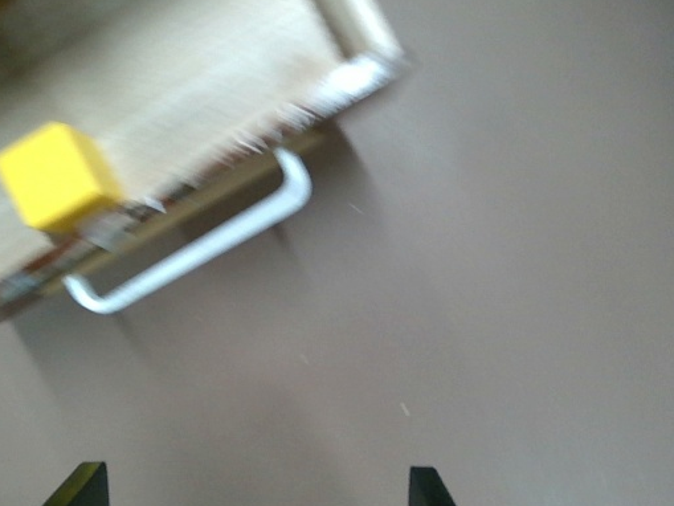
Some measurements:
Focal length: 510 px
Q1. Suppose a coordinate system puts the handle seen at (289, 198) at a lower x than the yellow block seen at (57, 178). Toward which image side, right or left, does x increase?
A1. Left

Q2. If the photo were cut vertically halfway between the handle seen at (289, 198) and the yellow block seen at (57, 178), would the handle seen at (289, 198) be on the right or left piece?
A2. Right

